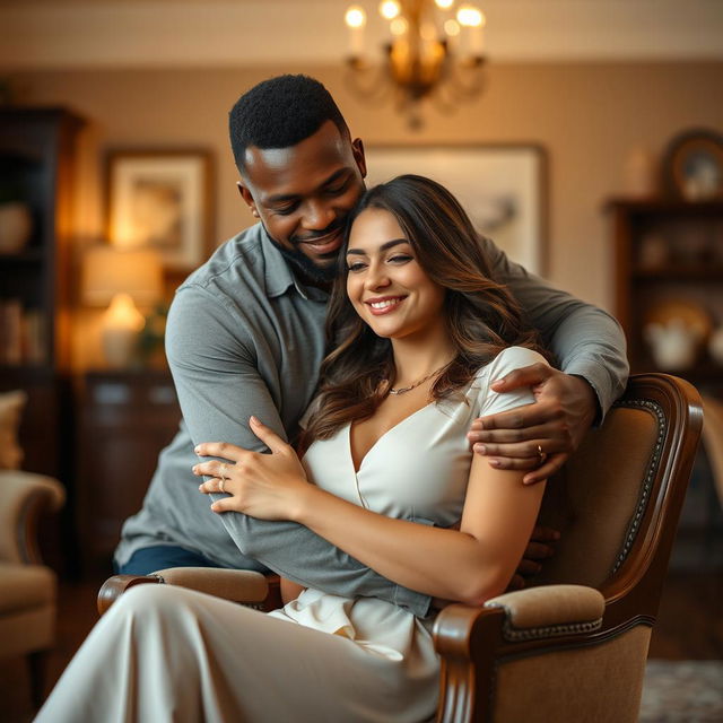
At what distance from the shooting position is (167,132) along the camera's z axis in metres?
5.57

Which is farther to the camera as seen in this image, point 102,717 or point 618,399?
point 618,399

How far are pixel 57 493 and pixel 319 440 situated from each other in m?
1.87

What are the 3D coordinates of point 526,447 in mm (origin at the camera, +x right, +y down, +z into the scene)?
(259, 135, 1508)

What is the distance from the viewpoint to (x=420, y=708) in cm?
154

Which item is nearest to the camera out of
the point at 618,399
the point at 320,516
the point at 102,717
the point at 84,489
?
the point at 102,717

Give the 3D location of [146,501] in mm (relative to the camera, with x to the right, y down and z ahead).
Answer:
(-489, 317, 2191)

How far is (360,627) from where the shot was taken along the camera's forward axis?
1.60 meters

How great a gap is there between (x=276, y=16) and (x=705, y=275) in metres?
2.79

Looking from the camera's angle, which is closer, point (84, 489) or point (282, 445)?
point (282, 445)

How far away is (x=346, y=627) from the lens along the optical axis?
157 cm

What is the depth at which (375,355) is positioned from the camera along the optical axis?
196 centimetres

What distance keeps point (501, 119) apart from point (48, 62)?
2643 millimetres

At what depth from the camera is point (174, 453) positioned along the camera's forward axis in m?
2.10

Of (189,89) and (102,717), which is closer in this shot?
(102,717)

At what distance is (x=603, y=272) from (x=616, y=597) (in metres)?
4.09

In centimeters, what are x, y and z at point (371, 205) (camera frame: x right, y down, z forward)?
(2, -29, 180)

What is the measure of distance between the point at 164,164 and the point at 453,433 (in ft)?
14.1

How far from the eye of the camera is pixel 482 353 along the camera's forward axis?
1.74 m

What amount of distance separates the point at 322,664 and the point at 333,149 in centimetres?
93

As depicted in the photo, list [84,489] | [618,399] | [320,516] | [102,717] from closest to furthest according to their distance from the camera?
[102,717] → [320,516] → [618,399] → [84,489]

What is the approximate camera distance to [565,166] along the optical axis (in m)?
5.44

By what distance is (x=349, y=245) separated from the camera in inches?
71.9
